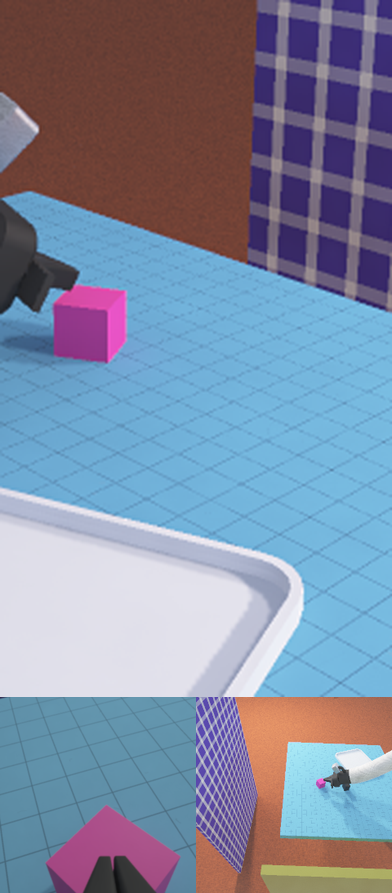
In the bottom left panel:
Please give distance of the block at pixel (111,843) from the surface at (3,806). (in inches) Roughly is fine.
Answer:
About 3 inches
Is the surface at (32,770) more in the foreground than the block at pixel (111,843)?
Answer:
No
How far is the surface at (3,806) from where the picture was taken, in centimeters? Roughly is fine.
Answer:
About 17 centimeters
